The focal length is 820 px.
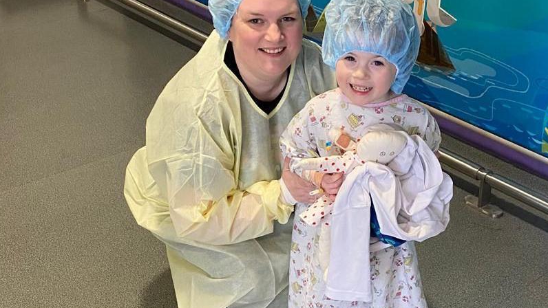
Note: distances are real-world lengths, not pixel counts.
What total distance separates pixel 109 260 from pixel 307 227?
0.92m

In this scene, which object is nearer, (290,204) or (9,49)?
(290,204)

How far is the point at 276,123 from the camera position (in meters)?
2.11

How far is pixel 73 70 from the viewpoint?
3.94 metres

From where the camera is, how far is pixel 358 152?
1.69 m

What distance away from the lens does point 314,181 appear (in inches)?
70.3

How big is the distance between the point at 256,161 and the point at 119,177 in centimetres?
110

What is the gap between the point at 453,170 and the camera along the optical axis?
10.0 ft

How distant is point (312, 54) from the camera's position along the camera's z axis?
2142mm

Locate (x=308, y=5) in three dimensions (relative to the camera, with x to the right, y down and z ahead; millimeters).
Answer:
(84, -367, 2029)

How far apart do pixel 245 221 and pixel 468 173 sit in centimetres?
109

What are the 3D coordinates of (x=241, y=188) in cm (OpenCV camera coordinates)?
(-8, 9, 212)

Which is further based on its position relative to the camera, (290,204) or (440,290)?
(440,290)

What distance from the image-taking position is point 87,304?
243 cm

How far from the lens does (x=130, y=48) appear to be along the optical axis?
4.17 m

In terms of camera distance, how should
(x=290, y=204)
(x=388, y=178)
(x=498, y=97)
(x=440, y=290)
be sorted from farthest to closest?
1. (x=498, y=97)
2. (x=440, y=290)
3. (x=290, y=204)
4. (x=388, y=178)

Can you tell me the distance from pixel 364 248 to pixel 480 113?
1.48 m

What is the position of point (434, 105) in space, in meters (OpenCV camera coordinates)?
(0.64, -0.19, 3.25)

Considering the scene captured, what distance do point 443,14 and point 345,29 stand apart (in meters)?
1.52

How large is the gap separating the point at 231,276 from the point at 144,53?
2193 mm

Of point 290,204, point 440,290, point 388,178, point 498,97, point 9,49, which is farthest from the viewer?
point 9,49

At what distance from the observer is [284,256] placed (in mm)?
2171

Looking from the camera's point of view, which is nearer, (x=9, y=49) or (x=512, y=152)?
(x=512, y=152)
